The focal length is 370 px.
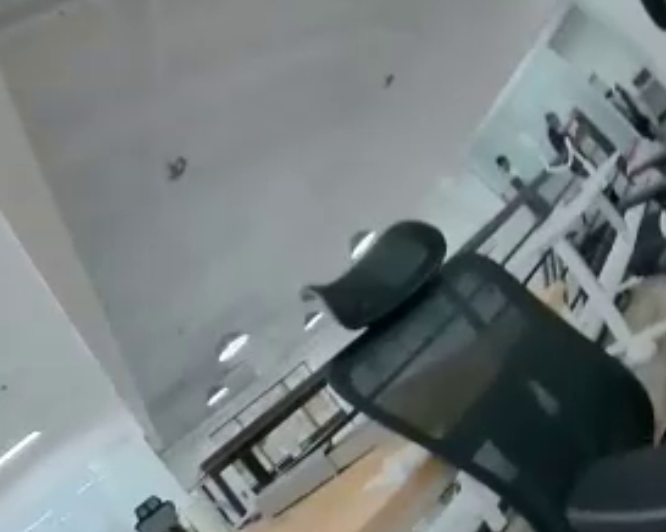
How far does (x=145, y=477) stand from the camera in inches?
171.80

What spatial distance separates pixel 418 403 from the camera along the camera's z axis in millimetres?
601

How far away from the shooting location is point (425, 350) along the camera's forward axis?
69.4cm

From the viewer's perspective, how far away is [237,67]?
3291 mm

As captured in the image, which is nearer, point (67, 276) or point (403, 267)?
point (403, 267)

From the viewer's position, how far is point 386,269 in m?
0.82

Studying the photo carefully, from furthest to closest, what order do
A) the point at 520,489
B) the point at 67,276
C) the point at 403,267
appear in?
the point at 67,276, the point at 403,267, the point at 520,489

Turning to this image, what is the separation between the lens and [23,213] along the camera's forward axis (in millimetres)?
1128

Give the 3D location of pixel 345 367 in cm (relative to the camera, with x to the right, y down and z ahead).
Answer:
(2.6, 17.2, 65.3)

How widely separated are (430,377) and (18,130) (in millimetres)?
1343

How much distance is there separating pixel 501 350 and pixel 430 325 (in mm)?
136

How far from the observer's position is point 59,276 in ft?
4.86

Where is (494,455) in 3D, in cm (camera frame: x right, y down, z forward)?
(26.5, 26.2, 53.8)

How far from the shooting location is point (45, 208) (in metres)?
1.21

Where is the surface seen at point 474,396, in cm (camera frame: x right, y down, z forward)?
(24.5, 19.9, 62.0)

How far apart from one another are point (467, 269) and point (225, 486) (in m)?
1.08

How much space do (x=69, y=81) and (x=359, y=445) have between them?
281.3 cm

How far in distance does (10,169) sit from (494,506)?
222.8 centimetres

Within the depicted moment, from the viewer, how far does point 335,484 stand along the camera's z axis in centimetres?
76.6

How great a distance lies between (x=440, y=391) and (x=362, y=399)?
13.3 cm

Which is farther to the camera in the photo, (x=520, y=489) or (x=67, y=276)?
(x=67, y=276)

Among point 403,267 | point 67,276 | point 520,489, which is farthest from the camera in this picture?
point 67,276
